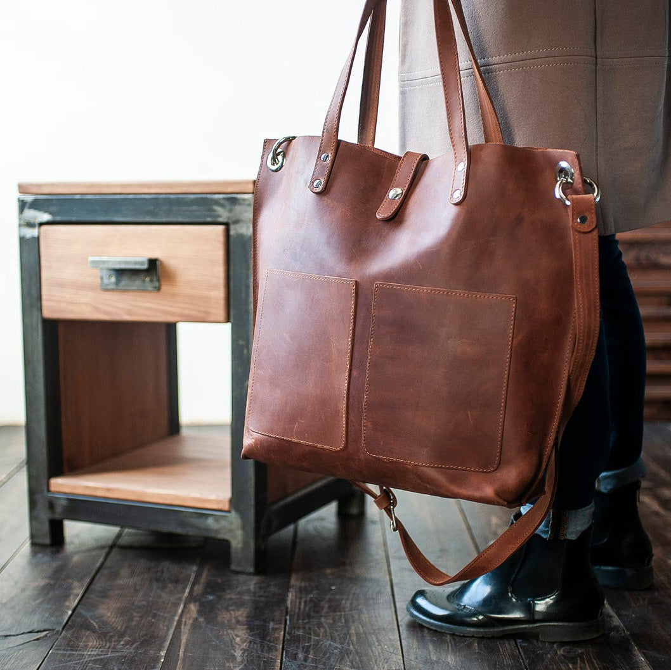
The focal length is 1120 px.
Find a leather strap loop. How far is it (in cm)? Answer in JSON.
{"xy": [571, 399], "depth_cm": 128.1}
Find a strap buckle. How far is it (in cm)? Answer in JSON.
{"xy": [391, 508], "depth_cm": 144.0}
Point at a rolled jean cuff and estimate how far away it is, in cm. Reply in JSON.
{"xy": [564, 522], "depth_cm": 144.5}
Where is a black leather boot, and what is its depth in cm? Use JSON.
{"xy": [522, 596], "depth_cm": 146.8}
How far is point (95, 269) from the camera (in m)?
1.724
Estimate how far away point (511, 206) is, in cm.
126.8
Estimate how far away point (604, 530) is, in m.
1.659
